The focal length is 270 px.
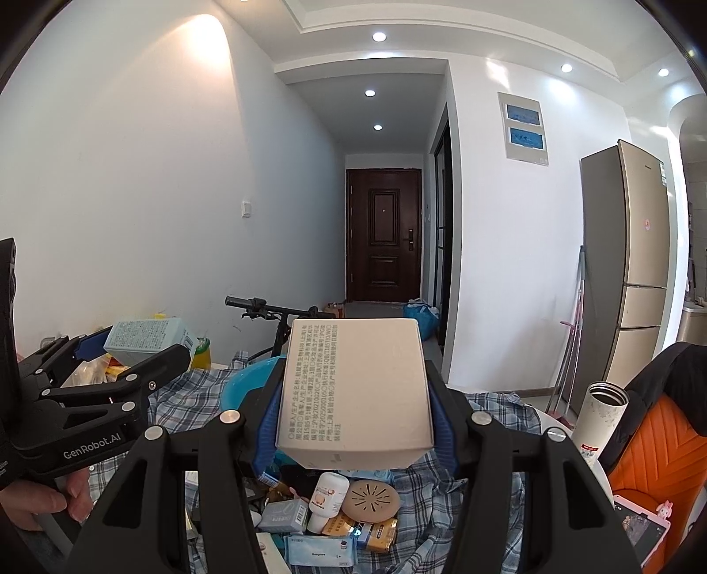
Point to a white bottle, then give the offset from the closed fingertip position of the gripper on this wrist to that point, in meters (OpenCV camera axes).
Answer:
(325, 495), offset (-0.033, 0.205, 0.134)

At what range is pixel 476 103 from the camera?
4.199 feet

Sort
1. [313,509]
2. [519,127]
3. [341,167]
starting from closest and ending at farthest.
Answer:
[313,509], [519,127], [341,167]

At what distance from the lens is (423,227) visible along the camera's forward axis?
403.8cm

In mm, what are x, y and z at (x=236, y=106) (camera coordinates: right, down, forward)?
(-643, -1050, 1143)

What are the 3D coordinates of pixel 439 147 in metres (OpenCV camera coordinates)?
(0.955, -1.631, 2.569)

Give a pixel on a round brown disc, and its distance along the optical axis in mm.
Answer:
(371, 497), 293 mm

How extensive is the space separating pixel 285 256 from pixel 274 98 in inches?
49.22

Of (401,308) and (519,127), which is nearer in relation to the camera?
(519,127)

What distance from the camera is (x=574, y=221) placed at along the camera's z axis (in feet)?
4.30

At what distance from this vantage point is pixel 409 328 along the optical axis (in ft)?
0.37

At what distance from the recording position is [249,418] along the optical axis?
0.249 feet

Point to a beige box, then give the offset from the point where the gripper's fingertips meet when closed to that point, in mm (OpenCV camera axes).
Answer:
[354,384], offset (0, -4, -33)

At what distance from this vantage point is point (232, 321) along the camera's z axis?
1402 mm

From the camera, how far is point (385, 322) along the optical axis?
0.12 metres

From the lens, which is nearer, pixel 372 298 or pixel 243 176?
pixel 243 176

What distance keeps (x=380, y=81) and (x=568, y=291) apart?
2.14 meters

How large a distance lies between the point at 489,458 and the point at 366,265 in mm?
4332

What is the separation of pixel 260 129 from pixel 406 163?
298.8cm

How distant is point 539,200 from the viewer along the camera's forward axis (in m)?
1.34
